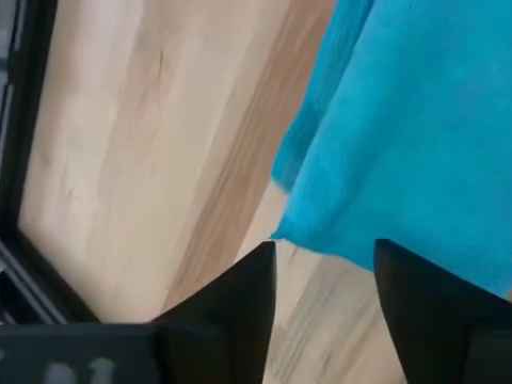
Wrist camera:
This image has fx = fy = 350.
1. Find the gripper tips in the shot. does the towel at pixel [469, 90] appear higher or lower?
The towel at pixel [469, 90] is higher in the shot.
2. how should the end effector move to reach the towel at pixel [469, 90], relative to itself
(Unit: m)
From the current fingertip position, the towel is reached by moving 0.057m right, 0.048m up and 0.039m forward.
